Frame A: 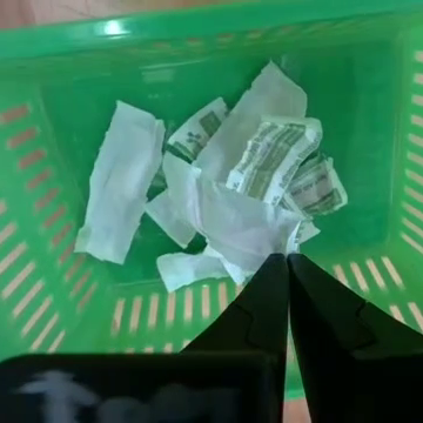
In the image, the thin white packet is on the left.
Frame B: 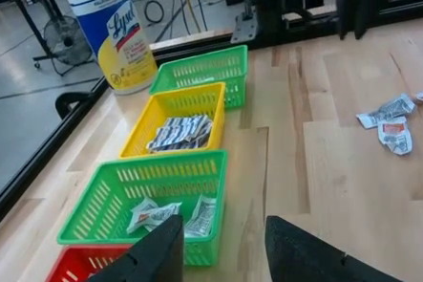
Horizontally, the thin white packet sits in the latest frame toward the right.
